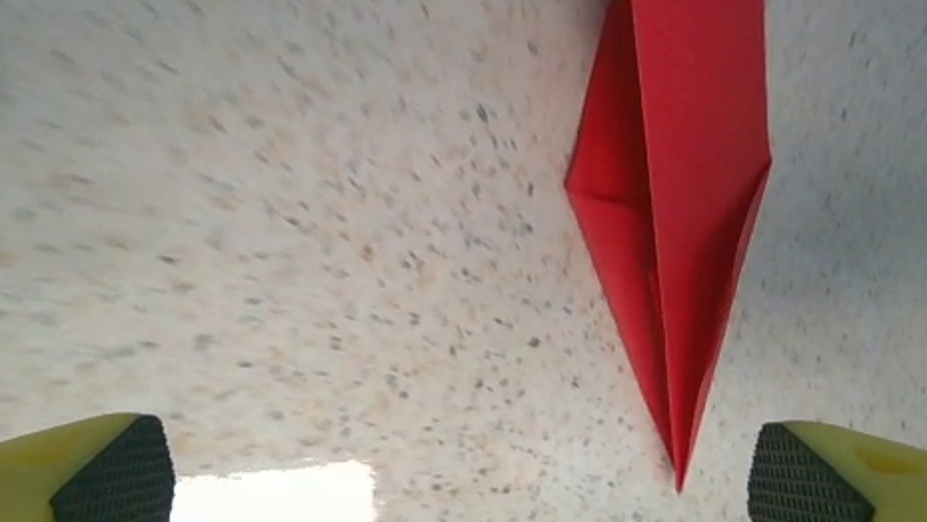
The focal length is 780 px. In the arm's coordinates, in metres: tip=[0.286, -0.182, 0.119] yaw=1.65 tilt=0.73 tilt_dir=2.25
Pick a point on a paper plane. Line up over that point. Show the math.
Paper plane: pixel (674, 191)
Going straight down, the gripper lands at: (188, 282)
Offset right in the picture ≈ 0.145 m
Offset up in the picture ≈ 0.014 m
Picture right, in the arm's axes = (cos(yaw), sin(yaw)) = (cos(1.65), sin(1.65)) = (-0.079, 0.997)
Picture up, in the arm's axes = (-sin(yaw), cos(yaw)) = (-0.997, -0.079)
Move = offset right × picture right + offset up × picture up = 0.145 × (-0.079, 0.997) + 0.014 × (-0.997, -0.079) = (-0.025, 0.143) m
Target = tip + move = (0.286, -0.182) + (-0.025, 0.143) = (0.261, -0.039) m
Length of the move = √((-0.025)² + 0.143²) = 0.145 m
Already lined up (within 0.02 m)? 0.145 ≥ 0.02, so no
